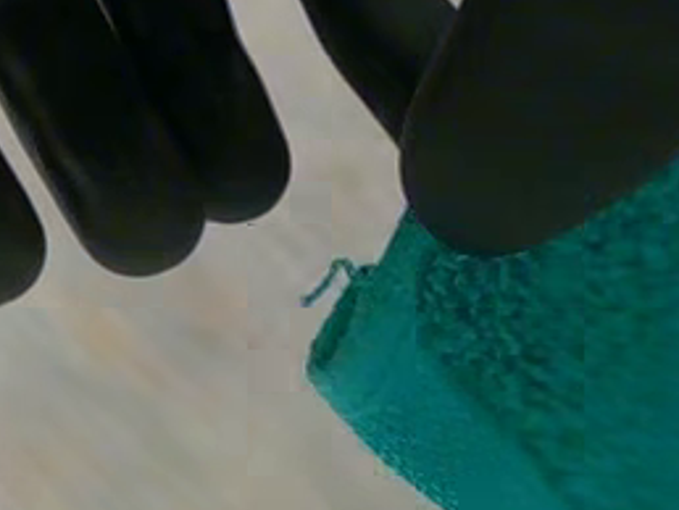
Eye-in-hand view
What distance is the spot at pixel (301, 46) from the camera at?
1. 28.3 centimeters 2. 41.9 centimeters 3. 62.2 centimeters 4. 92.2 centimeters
3
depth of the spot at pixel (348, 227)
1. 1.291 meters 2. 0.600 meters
2
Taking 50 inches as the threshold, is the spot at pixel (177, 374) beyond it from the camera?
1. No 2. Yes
1
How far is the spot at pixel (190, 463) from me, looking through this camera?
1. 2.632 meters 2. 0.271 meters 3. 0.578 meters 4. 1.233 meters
3
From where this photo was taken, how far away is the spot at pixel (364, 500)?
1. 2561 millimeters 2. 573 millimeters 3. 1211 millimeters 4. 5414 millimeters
2
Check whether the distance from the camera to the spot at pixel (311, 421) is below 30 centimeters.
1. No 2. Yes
1
